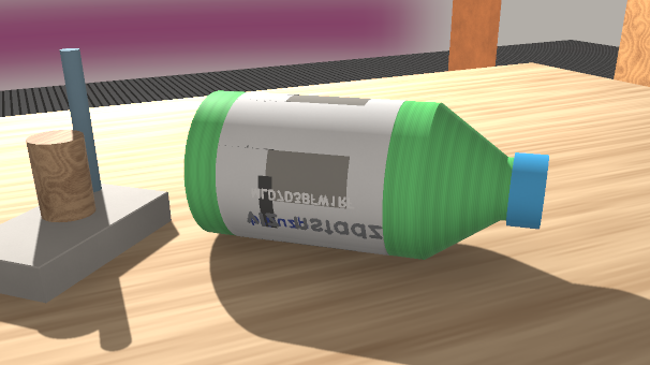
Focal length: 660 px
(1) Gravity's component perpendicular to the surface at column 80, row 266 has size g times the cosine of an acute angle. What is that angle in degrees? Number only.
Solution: 90
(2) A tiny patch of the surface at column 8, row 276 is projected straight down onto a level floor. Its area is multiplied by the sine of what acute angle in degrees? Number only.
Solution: 0
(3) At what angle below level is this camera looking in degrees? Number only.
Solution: 19
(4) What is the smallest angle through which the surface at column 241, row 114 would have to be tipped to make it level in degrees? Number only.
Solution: 31
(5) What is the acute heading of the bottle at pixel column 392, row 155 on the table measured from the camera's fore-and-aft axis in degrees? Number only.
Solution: 72
